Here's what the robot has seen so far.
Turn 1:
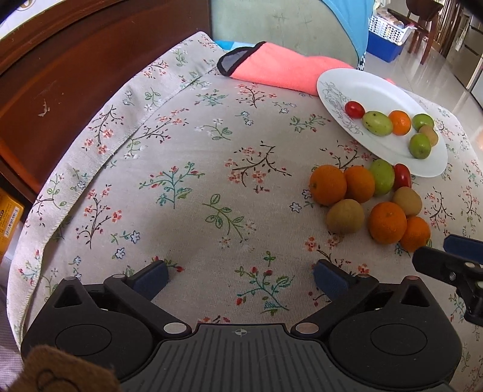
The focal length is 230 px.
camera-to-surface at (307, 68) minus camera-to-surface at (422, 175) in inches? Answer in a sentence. The distance from the camera to the surface at (307, 68) exceeds that to the surface at (422, 175) by 3.1 in.
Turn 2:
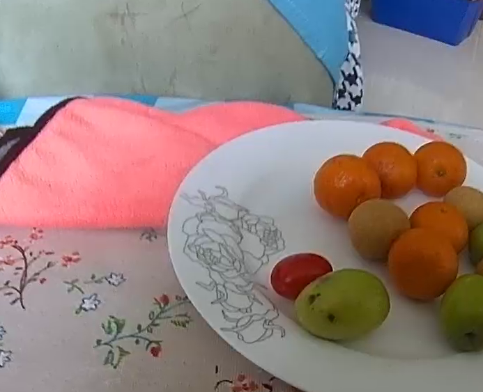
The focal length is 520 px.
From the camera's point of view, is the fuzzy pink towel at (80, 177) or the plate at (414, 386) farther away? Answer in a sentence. Of the plate at (414, 386) and the fuzzy pink towel at (80, 177), the one sitting further away is the fuzzy pink towel.
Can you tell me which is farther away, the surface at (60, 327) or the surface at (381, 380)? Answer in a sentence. Measured from the camera, the farther of the surface at (60, 327) and the surface at (381, 380) is the surface at (60, 327).
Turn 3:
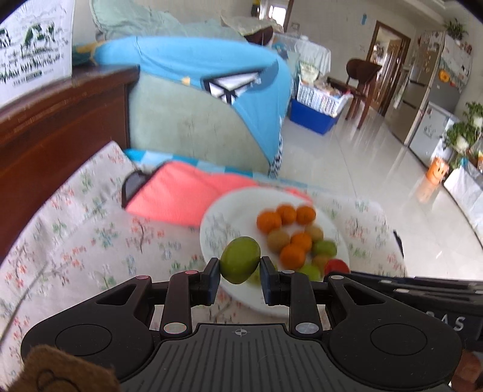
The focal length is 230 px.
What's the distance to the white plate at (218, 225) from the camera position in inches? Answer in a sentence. The camera is separated from the white plate at (218, 225) by 11.2 in.
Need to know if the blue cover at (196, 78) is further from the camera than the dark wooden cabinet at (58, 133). yes
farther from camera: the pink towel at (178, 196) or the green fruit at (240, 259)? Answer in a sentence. Depth comparison of the pink towel at (178, 196) and the green fruit at (240, 259): the farther is the pink towel.
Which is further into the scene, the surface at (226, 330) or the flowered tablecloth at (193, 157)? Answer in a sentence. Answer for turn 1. Ranking the surface at (226, 330) and the flowered tablecloth at (193, 157) by depth, the farther comes out as the flowered tablecloth at (193, 157).
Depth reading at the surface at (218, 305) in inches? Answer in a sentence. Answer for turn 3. Relative to the camera, the surface at (218, 305) sits at a depth of 8.7 in.
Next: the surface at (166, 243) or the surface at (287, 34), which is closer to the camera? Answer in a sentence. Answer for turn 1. Out of the surface at (166, 243) and the surface at (287, 34), closest to the camera is the surface at (166, 243).
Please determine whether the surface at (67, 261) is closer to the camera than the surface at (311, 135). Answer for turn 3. yes
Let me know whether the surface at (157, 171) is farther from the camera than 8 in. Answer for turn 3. yes
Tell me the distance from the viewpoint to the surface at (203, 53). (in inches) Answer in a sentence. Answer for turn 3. Looking through the camera, the surface at (203, 53) is about 12.5 in away.
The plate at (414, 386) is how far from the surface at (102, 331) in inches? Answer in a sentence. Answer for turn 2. distance from the surface at (102, 331) to the plate at (414, 386) is roughly 5.1 in
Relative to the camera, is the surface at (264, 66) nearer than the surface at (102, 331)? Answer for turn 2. no
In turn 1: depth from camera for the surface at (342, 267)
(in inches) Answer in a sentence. The distance between the camera and the surface at (342, 267) comes out to 5.9 in.
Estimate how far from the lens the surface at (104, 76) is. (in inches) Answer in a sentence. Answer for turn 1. The distance between the lens and the surface at (104, 76) is 7.6 in.
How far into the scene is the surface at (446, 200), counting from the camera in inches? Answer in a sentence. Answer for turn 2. From where the picture was taken, the surface at (446, 200) is about 10.0 in away.
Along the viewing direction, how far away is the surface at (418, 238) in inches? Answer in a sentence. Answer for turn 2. The surface at (418, 238) is at a depth of 8.5 in.
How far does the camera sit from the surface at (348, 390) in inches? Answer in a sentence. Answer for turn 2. Looking through the camera, the surface at (348, 390) is about 6.8 in away.
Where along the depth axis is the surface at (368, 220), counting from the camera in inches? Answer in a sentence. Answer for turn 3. The surface at (368, 220) sits 15.2 in from the camera.
